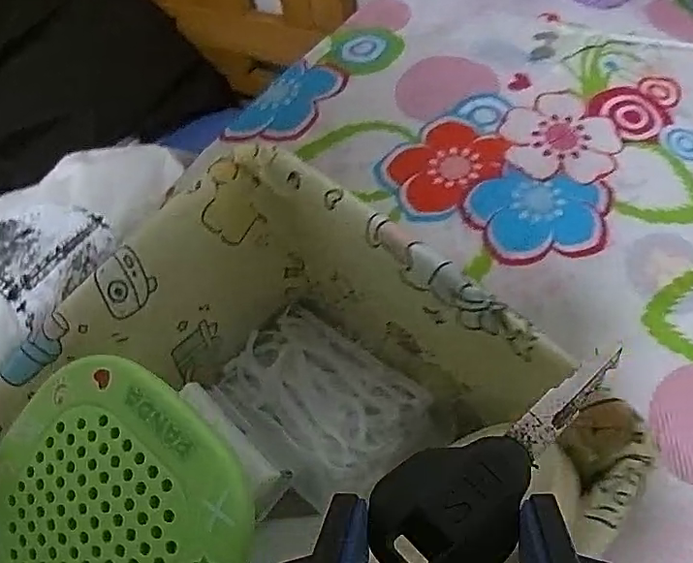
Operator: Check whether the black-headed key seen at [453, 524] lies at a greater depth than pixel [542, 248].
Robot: no
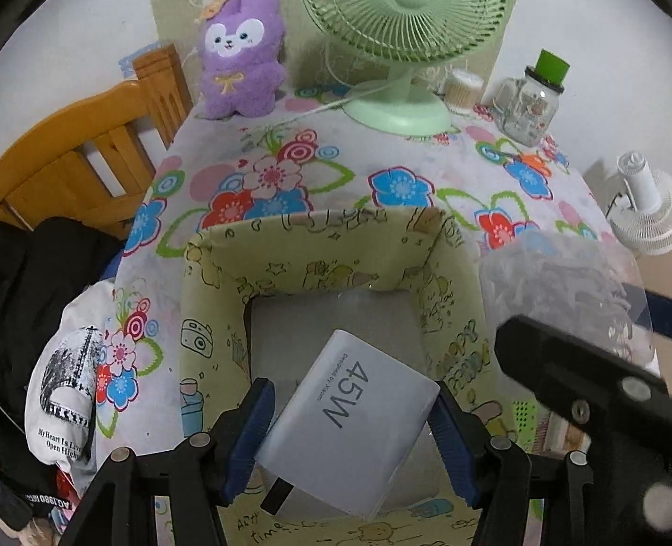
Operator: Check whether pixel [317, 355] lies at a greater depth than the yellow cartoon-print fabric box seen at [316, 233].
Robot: yes
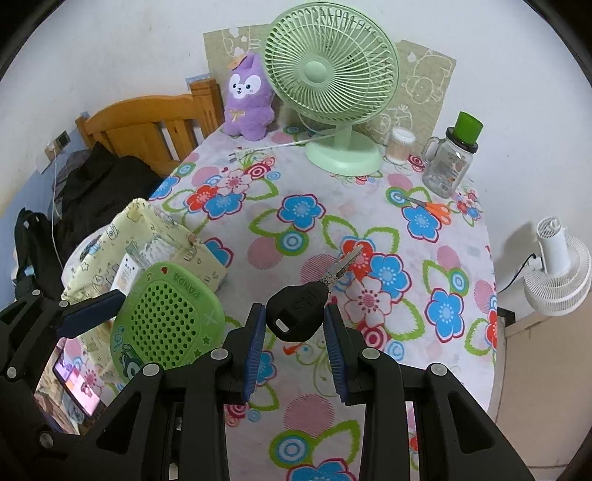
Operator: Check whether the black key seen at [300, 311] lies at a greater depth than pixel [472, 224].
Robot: no
